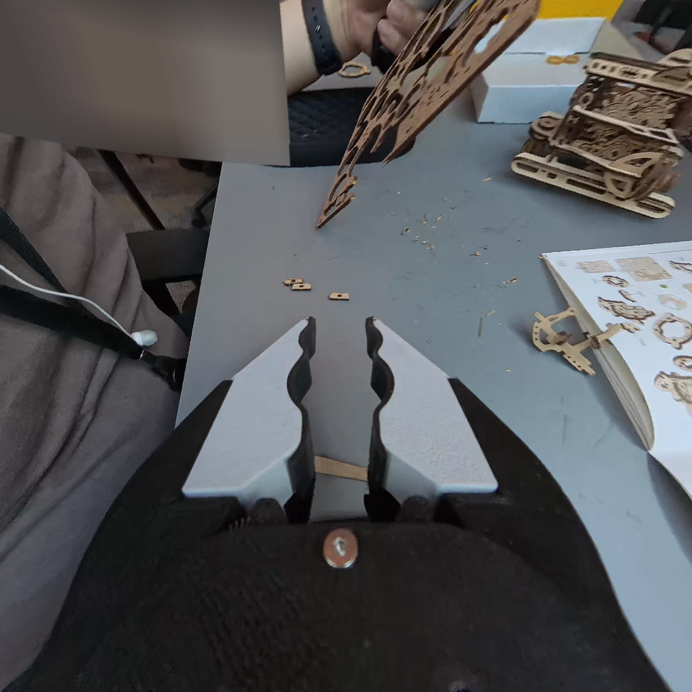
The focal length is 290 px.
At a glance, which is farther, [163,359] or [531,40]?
[531,40]

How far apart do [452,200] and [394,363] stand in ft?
0.779

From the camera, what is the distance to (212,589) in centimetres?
4.5

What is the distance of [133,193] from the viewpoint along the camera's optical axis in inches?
28.00

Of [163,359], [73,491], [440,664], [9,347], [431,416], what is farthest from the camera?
[163,359]

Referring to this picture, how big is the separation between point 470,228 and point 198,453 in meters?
0.267

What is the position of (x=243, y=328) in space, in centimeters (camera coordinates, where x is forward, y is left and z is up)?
(21.6, 7.6, 1.3)

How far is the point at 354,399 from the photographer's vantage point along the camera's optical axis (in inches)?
7.34

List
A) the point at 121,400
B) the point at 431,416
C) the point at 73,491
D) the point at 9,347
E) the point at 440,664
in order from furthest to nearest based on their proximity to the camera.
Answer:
the point at 121,400 → the point at 73,491 → the point at 9,347 → the point at 431,416 → the point at 440,664

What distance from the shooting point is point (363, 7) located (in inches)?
10.34

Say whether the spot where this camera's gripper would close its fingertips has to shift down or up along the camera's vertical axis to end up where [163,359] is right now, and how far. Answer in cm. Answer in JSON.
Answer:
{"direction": "down", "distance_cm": 2.3}

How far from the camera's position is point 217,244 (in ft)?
0.850

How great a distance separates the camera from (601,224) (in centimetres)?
24.8

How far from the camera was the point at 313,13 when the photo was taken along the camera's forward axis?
0.279 metres

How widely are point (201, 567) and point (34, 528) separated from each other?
0.562 feet

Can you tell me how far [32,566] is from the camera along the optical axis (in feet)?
0.478

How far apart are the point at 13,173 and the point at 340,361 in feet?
0.727

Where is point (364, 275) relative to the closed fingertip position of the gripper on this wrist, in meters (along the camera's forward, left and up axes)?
(0.082, -0.017, 0.044)

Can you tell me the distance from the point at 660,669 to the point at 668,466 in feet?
0.288

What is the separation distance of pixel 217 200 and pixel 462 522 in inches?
12.90

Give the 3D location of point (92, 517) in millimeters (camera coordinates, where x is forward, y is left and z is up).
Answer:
(168, 147, -99)

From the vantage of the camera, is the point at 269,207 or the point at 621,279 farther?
the point at 269,207

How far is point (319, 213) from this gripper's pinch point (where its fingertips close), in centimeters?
16.5

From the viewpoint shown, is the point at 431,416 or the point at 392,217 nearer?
the point at 431,416

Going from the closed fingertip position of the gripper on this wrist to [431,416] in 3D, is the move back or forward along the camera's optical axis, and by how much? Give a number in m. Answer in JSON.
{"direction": "back", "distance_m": 0.073}

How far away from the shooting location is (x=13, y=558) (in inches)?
5.39

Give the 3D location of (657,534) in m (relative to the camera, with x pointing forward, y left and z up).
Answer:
(0.145, -0.156, -0.094)
